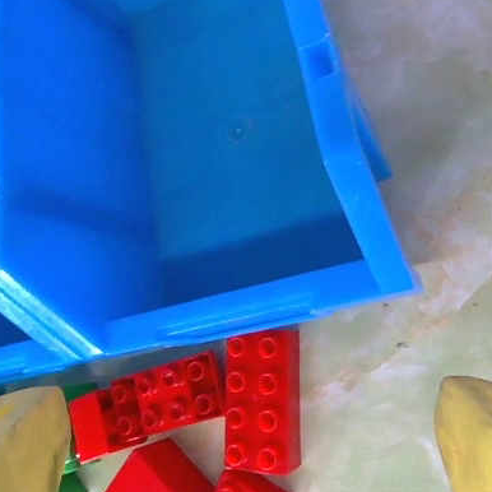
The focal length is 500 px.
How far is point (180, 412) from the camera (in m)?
0.246
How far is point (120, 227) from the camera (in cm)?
26.7
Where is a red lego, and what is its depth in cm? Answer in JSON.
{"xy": [261, 430], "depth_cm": 22.6}
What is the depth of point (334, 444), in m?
0.231
